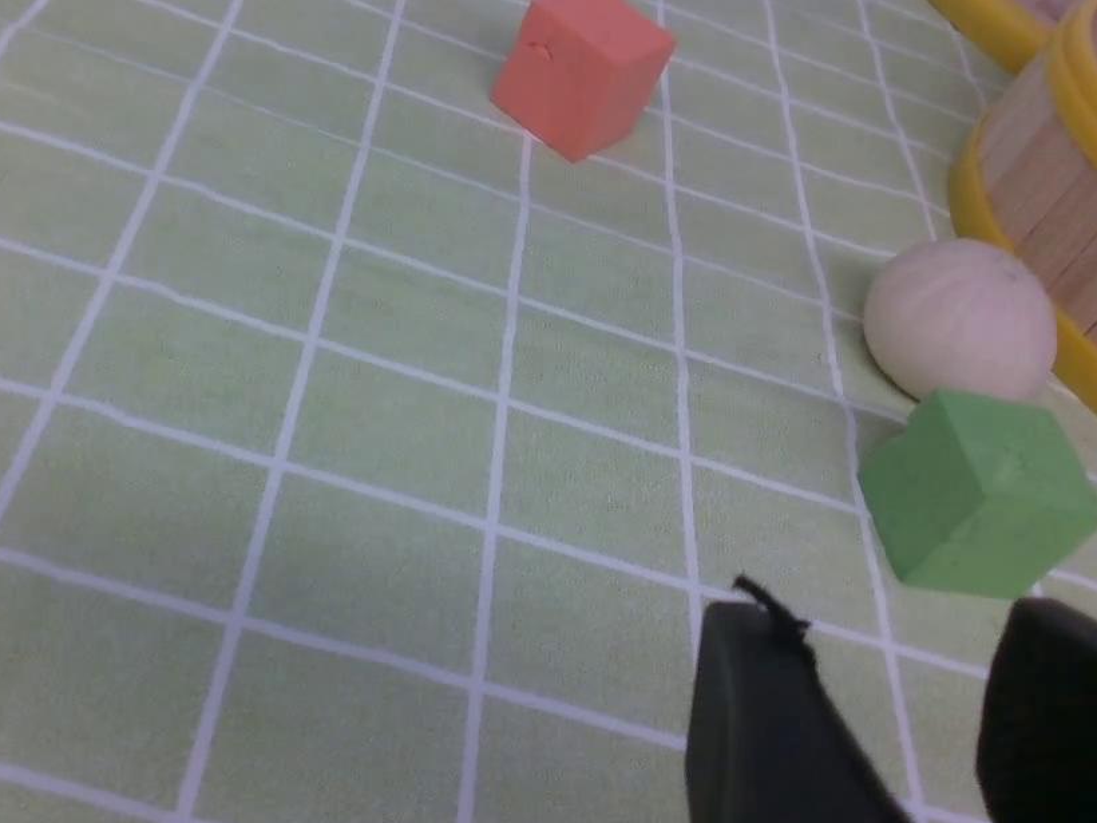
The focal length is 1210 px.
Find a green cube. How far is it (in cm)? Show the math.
Location: (982, 498)
Endpoints: (891, 567), (1059, 425)
Span in pixels = √((1059 - 891)² + (567 - 425)²) = 220 px
True span ≈ 5.2 cm
Distance = focal length × true span / span in pixels = 1210 × 5.2 / 220 = 28.6 cm
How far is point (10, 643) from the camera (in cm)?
21.0
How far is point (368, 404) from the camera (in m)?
0.273
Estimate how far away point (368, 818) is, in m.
0.209
